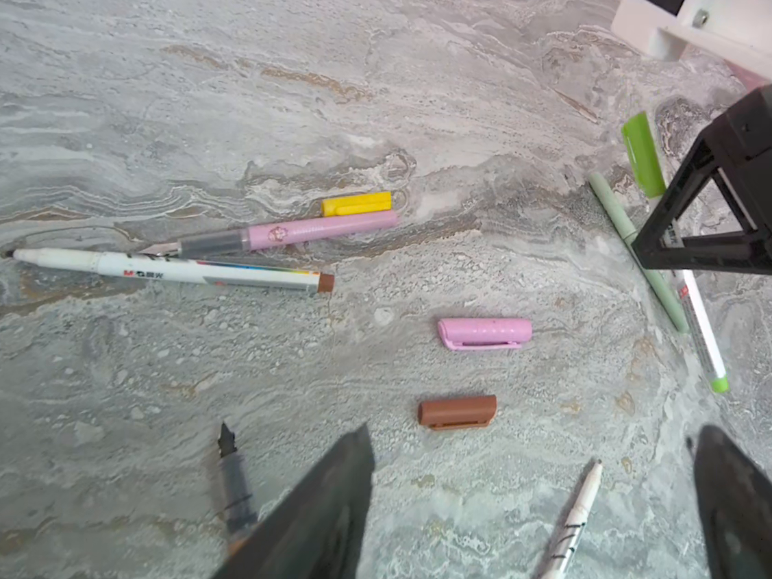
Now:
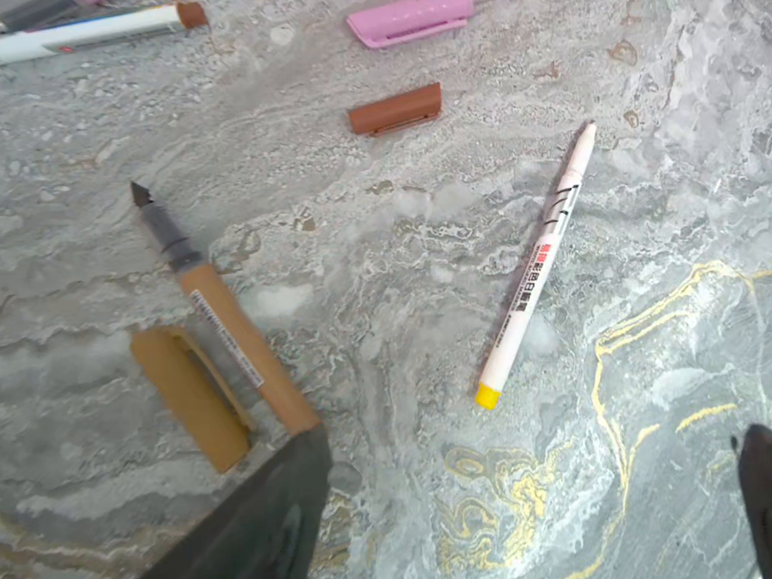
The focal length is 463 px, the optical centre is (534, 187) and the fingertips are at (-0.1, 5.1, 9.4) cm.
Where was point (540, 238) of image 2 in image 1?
[547, 572]
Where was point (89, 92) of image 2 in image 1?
[215, 323]
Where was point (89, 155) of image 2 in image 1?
[191, 382]
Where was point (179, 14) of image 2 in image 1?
[319, 282]
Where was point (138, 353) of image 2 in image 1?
out of view
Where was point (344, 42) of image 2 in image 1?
[427, 336]
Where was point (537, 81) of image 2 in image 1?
[562, 411]
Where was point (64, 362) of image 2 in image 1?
out of view
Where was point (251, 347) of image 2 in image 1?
out of view
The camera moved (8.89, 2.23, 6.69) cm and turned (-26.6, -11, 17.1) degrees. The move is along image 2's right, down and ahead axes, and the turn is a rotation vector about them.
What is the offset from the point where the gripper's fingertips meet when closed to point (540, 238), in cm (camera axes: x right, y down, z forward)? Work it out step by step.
Match in image 1: (547, 572)
Lens distortion: small
Corrected for the turn = (547, 572) rotated by (26.6, 11, -17.1) degrees = (691, 277)
Shift in x = 691 - 540 = 151 px
Pixels from centre = 691 - 534 = 157 px
Depth = (focal length * move right - pixels from centre * move ahead) / shift = (463 * 8.89 - 157 * 6.69) / 151 = (4116.07 - 1050.33) / 151 = 3065.74 / 151 = 20.3 cm
Right of the camera = (x - centre x) * depth / focal length = (540 - 534) * 20.3 / 463 = 0.3 cm
Down from the camera = (y - centre y) * depth / focal length = (238 - 187) * 20.3 / 463 = 2.2 cm
Offset = (right, down, depth) - fingertips = (0.3, 2.2, 20.3) - (-0.1, 5.1, 9.4) = (0.4, -2.9, 10.9) cm
Is that point where the fingertips would close? no
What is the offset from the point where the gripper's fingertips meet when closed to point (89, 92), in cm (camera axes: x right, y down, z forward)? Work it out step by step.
Match in image 1: (215, 323)
Lens distortion: small
Corrected for the turn = (215, 323) rotated by (26.6, 11, -17.1) degrees = (361, 167)
Shift in x = 361 - 89 = 272 px
Pixels from centre = 361 - 534 = -173 px
Depth = (focal length * move right - pixels from centre * move ahead) / shift = (463 * 8.89 - (-173) * 6.69) / 272 = (4116.07 - (-1157.37)) / 272 = 5273.44 / 272 = 19.4 cm
Right of the camera ~ -18.7 cm
Down from the camera ~ -3.7 cm
Offset = (right, down, depth) - fingertips = (-18.7, -3.7, 19.4) - (-0.1, 5.1, 9.4) = (-18.6, -8.8, 10.0) cm
Is that point where the fingertips would close? no
